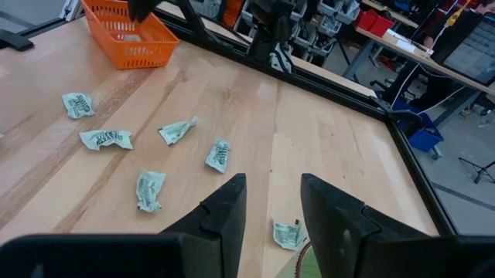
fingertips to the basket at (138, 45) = 0.381 meters
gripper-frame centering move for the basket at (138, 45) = 0.188 meters to the left / 0.059 meters up
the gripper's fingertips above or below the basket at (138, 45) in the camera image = below
